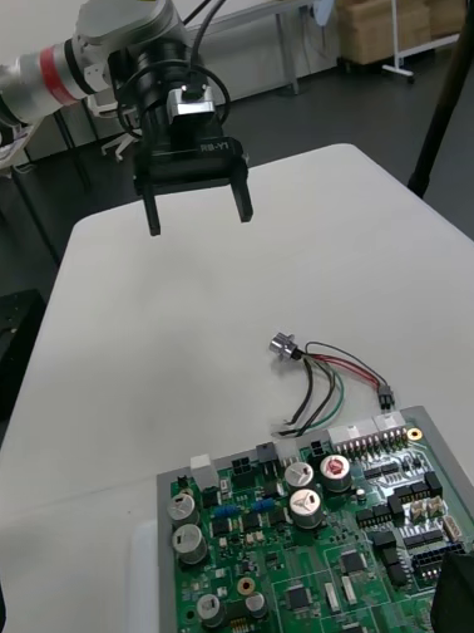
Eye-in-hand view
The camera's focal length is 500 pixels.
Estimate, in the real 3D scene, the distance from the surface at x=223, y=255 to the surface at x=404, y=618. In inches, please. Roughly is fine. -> 29 inches
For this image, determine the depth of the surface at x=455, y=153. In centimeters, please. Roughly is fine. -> 300 centimeters
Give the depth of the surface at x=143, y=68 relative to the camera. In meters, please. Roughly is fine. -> 0.52 meters
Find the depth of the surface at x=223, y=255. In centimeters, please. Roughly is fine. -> 91 centimeters
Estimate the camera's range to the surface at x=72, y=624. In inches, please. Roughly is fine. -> 16 inches
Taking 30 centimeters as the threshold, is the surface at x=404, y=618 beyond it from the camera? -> No
